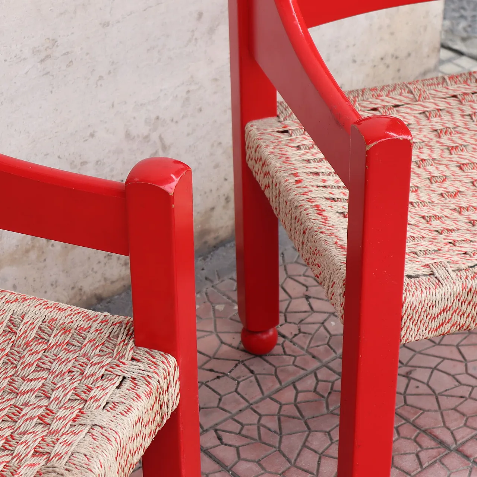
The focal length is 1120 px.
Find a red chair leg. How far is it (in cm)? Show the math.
Pixel: (256, 266)
Edges: (248, 168), (261, 353)
Span in the image = √((261 − 248)² + (353 − 168)²) = 185 px
Physical span ≈ 25.6 cm
Distance = focal length × physical span / span in the image = 1120 × 25.6 / 185 = 155.0 cm
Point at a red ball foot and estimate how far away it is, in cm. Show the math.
Pixel: (259, 340)
Edges: (242, 341), (277, 339)
Span in the image = √((277 − 242)² + (341 − 339)²) = 35 px
Physical span ≈ 5.0 cm
Distance = focal length × physical span / span in the image = 1120 × 5.0 / 35 = 160.0 cm
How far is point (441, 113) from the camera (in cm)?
148.1
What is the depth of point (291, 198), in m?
1.311
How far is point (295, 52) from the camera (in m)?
1.251
